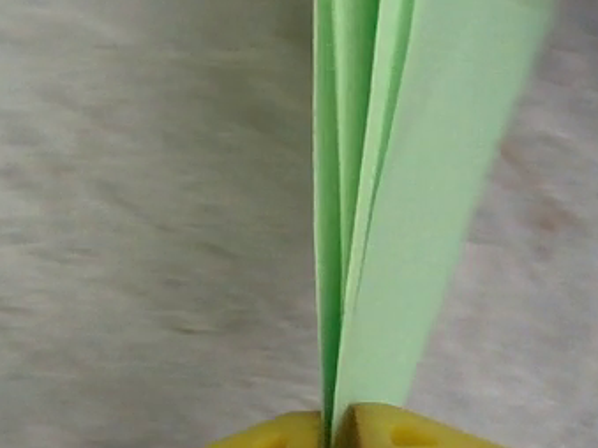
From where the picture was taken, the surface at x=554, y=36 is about 156 mm away.
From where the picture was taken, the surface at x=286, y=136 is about 135 mm away.
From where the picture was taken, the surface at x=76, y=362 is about 128 mm away.
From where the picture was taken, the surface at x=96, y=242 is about 125 mm away.
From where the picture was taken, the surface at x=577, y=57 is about 160 mm away.
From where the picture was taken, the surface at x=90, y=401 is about 131 mm away.
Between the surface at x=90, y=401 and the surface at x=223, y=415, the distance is 26 mm.
